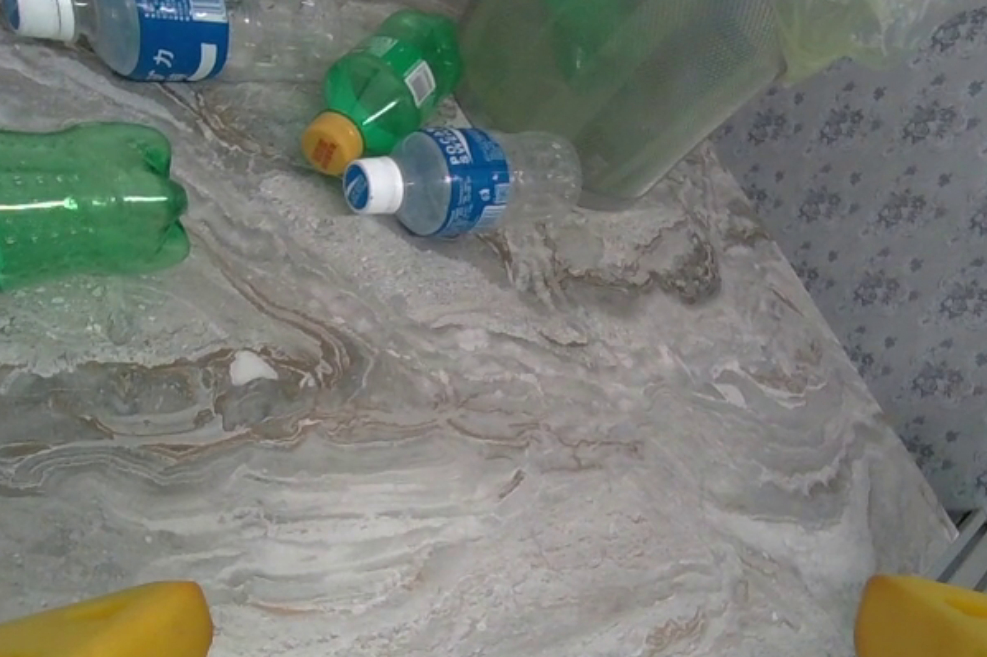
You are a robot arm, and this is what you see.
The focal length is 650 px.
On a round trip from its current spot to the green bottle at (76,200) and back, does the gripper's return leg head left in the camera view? no
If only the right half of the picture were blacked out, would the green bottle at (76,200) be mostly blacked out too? no
